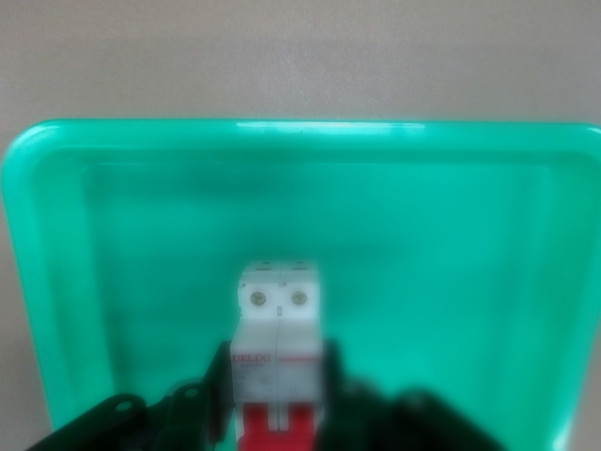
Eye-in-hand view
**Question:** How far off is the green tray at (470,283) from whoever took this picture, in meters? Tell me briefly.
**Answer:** Around 0.24m.

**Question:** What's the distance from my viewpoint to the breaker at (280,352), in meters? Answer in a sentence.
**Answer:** It's about 0.14m away.

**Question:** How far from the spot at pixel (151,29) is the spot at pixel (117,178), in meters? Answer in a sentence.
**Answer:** I get 0.08m.

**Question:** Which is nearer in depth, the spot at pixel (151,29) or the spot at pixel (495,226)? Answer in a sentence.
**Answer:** The spot at pixel (151,29) is closest.

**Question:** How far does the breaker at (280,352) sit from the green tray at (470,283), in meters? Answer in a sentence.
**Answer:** I'd say 0.16m.

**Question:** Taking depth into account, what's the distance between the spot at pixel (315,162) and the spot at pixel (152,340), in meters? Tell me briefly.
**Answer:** Looks like 0.16m.

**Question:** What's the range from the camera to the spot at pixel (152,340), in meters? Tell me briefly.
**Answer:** Looks like 0.24m.

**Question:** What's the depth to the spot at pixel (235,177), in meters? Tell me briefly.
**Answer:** Around 0.21m.

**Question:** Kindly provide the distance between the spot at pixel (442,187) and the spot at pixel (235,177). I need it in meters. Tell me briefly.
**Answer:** Roughly 0.12m in a straight line.

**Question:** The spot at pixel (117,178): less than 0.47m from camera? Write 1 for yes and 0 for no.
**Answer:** 1

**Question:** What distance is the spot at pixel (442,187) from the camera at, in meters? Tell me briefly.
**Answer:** 0.22m from the camera.

